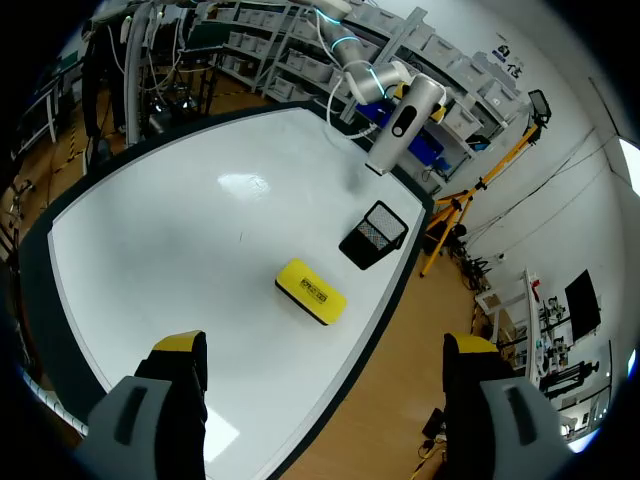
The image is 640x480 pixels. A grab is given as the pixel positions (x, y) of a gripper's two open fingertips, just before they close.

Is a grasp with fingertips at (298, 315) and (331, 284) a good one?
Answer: Yes

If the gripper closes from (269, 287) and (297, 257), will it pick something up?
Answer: No

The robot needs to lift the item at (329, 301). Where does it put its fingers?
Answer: [[289, 312], [323, 276]]

